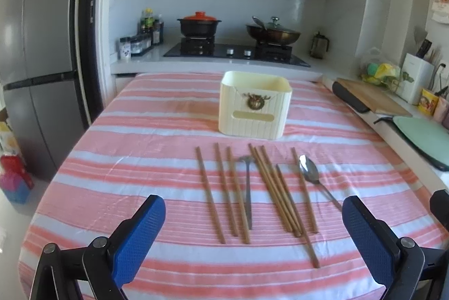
Is the cream ribbed utensil box at column 253, row 102 small enough across to fit between gripper fingers set to 3.3 inches? Yes or no? Answer: No.
Would getting the cream ribbed utensil box at column 253, row 102 to the striped cloth at column 200, row 293 involve moving it closer to the camera or farther from the camera? Answer: Closer.
To get to the cream ribbed utensil box at column 253, row 102, what vertical direction in the photo does the striped cloth at column 200, row 293 need to move in? Answer: Up.
